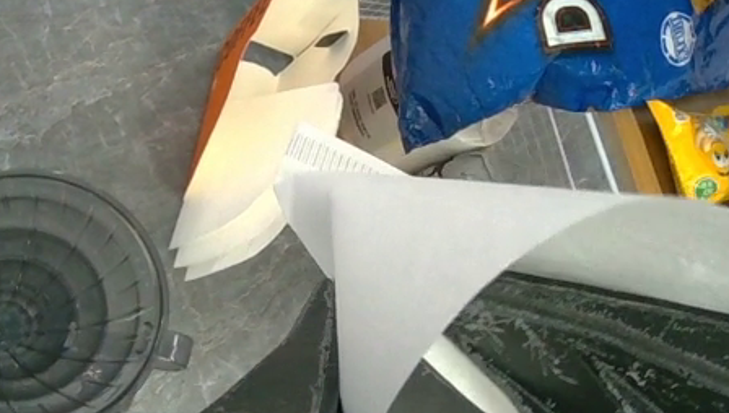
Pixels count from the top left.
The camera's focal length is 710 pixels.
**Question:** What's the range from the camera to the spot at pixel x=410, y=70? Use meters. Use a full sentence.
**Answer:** The spot at pixel x=410, y=70 appears at a camera distance of 0.384 m.

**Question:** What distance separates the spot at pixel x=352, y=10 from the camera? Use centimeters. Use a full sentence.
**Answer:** Relative to the camera, the spot at pixel x=352, y=10 sits at a depth of 46.2 cm.

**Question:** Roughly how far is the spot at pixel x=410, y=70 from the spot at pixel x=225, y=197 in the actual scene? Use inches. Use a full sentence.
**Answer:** A straight line from the spot at pixel x=410, y=70 to the spot at pixel x=225, y=197 would be 6.1 in long.

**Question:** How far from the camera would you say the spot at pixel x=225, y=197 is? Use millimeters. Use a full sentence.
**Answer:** Measured from the camera, the spot at pixel x=225, y=197 is 462 mm away.

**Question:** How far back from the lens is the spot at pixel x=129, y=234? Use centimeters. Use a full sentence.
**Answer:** The estimated depth of the spot at pixel x=129, y=234 from the camera is 29.3 cm.

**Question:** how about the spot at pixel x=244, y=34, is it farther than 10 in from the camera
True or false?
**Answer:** true

